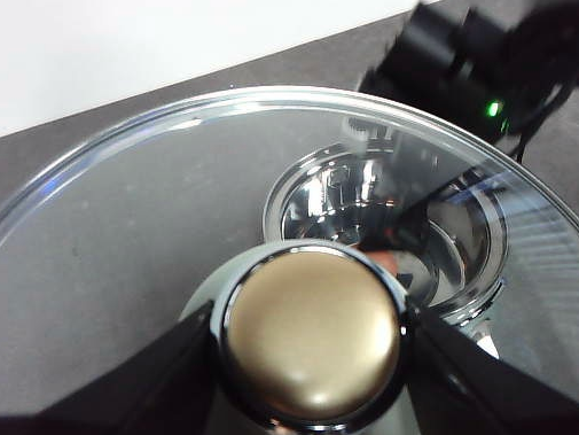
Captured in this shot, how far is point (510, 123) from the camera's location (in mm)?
356

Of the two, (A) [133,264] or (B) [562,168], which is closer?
(A) [133,264]

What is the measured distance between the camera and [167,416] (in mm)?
93

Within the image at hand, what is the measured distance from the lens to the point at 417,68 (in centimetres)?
36.0

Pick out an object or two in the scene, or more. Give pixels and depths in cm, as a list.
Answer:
- lid (96, 245): 65.3 cm

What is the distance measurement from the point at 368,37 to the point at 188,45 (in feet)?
1.085

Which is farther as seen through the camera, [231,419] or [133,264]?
[133,264]

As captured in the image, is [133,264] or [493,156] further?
[133,264]

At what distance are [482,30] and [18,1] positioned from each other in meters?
0.609

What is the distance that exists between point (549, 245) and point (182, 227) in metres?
0.507

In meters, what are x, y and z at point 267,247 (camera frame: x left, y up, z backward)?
(0.005, -0.007, -0.120)

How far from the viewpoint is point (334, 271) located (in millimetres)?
114

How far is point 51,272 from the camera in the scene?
633mm

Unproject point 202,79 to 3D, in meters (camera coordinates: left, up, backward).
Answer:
(0.148, 0.235, -0.892)

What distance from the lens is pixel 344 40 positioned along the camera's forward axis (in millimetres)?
951

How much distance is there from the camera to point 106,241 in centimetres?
65.6

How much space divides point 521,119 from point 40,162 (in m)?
0.673

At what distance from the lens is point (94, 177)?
21.1 cm
